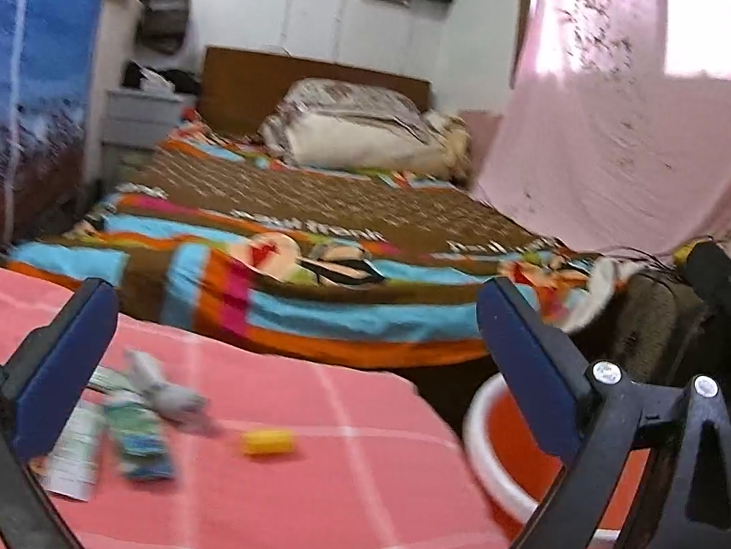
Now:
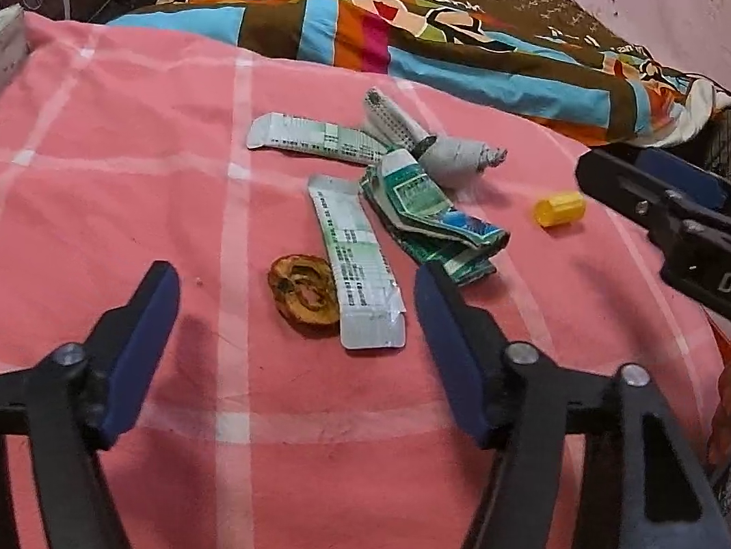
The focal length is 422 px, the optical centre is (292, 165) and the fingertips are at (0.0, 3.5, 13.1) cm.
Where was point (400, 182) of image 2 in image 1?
[119, 412]
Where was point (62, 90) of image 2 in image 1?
out of view
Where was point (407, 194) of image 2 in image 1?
[119, 419]
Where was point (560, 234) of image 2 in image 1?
[271, 460]
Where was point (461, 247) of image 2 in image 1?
[130, 456]
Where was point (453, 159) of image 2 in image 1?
[171, 402]
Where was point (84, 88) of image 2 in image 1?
out of view
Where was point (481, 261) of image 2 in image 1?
[157, 468]
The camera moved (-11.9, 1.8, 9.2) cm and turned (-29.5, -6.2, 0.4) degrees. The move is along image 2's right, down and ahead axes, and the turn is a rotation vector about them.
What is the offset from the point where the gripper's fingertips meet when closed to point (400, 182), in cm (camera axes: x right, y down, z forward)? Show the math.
Same point in image 1: (119, 412)
Lens distortion: too large to triangulate
Depth ≈ 16.1 cm
Right of the camera = (x - centre x) * depth / focal length = (400 - 292) * 16.1 / 422 = 4.1 cm
Down from the camera = (y - centre y) * depth / focal length = (182 - 165) * 16.1 / 422 = 0.6 cm
Offset = (right, down, depth) - fingertips = (4.1, 0.6, 16.1) - (0.0, 3.5, 13.1) = (4.1, -2.9, 3.0) cm
Between the fingers? no
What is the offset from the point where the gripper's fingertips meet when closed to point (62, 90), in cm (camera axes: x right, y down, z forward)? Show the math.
Same point in image 1: out of view, so can't triangulate
Depth ≈ 20.7 cm
Right of the camera ≈ -12.8 cm
Down from the camera ≈ -4.1 cm
Offset = (right, down, depth) - fingertips = (-12.8, -4.1, 20.7) - (0.0, 3.5, 13.1) = (-12.8, -7.6, 7.6) cm
Between the fingers? no
